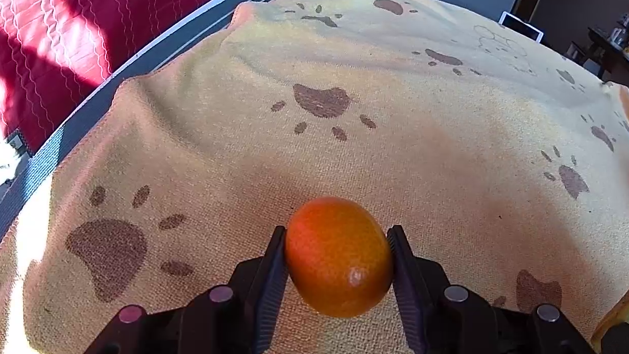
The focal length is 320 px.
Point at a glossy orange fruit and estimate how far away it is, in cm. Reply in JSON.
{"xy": [337, 249], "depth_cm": 9.5}
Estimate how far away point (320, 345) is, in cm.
11.3
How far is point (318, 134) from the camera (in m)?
0.201
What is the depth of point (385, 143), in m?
0.208
